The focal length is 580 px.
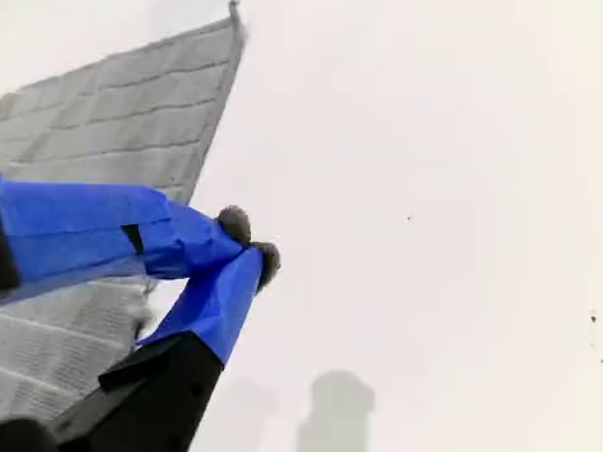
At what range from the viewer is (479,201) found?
15.5 cm

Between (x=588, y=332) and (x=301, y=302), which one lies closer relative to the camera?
(x=588, y=332)

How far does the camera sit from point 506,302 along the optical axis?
140 mm

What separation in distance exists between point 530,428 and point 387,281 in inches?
2.09

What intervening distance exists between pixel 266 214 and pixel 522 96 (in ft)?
0.31

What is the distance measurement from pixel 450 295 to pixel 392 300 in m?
0.02

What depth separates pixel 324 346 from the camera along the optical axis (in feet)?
0.57

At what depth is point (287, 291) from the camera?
189 mm

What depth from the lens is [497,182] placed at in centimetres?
15.3

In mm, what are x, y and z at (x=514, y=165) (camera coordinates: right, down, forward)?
(56, -16, 152)

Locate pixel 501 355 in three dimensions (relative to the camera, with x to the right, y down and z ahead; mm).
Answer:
(46, 30, 137)

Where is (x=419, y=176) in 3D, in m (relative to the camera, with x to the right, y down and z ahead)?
(0.035, -0.015, 0.170)

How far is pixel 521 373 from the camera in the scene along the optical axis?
0.435ft

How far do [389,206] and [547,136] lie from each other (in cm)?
4.8

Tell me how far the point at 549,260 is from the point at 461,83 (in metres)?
0.06

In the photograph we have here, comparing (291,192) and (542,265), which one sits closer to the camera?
(542,265)

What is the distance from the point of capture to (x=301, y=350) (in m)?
0.18

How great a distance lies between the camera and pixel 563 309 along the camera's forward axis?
0.13 meters

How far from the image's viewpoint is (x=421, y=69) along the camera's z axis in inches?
7.25

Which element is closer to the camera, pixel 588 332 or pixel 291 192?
pixel 588 332
